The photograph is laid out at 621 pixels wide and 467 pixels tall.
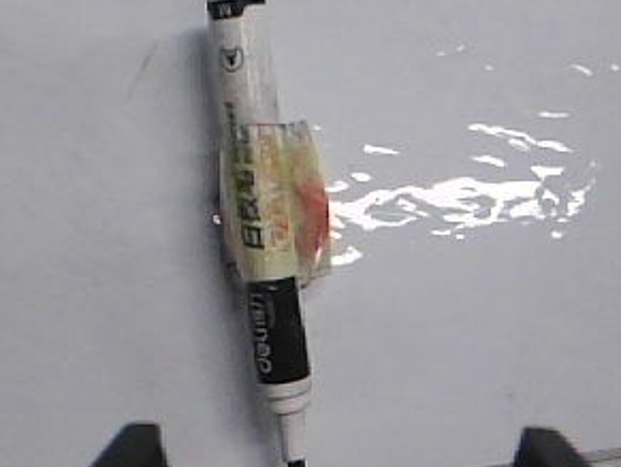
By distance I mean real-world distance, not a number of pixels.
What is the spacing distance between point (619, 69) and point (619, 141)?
0.021 metres

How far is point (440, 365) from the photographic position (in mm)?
303

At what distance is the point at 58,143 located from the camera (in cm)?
28.3

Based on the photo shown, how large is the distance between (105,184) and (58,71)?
32 millimetres

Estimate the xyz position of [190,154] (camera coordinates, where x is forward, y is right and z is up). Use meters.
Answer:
(0.288, -0.033, 0.022)

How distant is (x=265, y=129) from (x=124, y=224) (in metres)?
0.052

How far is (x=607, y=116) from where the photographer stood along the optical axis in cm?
30.4

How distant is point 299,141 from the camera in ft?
0.907

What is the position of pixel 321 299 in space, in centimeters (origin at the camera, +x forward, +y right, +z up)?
(29.6, 0.3, -1.9)

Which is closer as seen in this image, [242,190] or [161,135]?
[242,190]

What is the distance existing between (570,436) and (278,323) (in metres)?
0.100

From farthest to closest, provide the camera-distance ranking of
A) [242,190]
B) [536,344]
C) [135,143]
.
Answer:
[536,344]
[135,143]
[242,190]

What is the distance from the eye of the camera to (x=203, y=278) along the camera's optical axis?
0.956ft

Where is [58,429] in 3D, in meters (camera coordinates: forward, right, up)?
(0.289, -0.068, -0.053)

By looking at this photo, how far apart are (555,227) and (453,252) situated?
3.2cm

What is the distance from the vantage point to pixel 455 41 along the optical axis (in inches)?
11.66

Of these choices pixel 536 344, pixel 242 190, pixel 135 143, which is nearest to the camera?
pixel 242 190

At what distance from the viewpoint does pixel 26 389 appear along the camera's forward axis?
287 mm

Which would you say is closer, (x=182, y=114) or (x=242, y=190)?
(x=242, y=190)

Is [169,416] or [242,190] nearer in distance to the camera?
[242,190]

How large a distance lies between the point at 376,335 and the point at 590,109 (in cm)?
9.0

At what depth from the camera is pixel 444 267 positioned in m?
0.301

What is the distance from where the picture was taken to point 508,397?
1.006 feet
